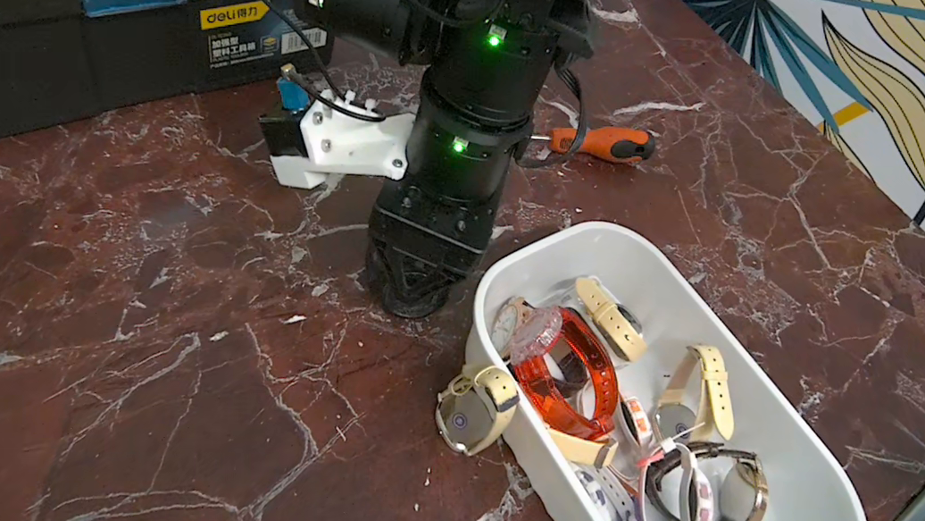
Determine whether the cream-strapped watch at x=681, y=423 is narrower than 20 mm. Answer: No.
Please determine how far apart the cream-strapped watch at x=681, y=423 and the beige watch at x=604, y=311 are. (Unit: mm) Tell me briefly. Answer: Straight line: 92 mm.
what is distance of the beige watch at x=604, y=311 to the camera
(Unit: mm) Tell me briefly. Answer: Roughly 400 mm from the viewpoint.
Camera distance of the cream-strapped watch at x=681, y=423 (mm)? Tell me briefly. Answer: About 408 mm.
